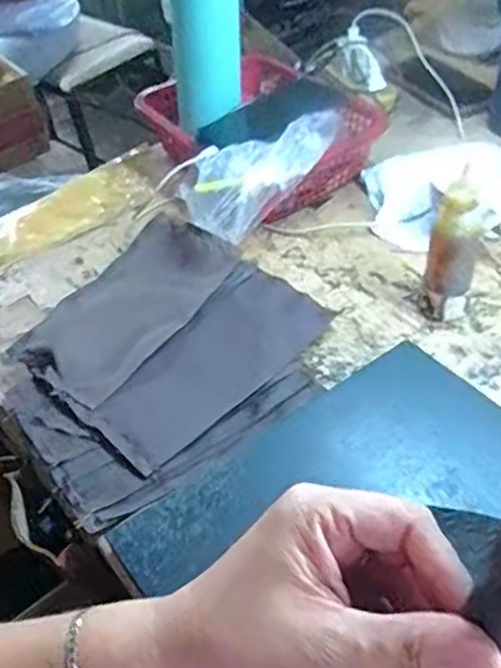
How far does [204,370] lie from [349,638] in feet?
1.316

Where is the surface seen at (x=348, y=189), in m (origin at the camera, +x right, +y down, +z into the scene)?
(0.114, -0.166, 0.807)

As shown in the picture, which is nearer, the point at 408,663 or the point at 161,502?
the point at 408,663

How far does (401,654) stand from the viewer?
0.700 feet

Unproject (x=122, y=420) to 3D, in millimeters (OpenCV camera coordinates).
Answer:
(-106, 72, 563)

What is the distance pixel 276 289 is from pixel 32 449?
272 millimetres

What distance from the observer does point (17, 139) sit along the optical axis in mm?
1568

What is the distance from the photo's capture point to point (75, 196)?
84.4 centimetres

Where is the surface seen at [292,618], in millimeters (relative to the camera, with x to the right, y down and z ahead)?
(14, 96, 226)

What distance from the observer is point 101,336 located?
0.629 meters

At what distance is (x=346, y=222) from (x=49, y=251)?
13.09 inches

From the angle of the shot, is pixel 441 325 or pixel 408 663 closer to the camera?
pixel 408 663

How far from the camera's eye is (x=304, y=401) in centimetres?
57.3

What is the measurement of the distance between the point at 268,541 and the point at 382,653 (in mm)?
54

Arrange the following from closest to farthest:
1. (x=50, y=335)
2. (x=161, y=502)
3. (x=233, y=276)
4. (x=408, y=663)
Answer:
(x=408, y=663), (x=161, y=502), (x=50, y=335), (x=233, y=276)

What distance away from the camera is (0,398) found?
60.8cm

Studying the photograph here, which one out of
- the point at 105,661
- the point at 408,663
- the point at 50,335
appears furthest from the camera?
the point at 50,335

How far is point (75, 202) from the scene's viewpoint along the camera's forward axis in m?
0.836

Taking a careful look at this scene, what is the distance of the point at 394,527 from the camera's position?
235 millimetres

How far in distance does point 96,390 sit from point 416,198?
394mm

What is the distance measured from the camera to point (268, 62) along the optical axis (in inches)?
38.08

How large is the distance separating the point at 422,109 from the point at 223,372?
527 mm

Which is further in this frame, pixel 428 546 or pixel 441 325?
pixel 441 325
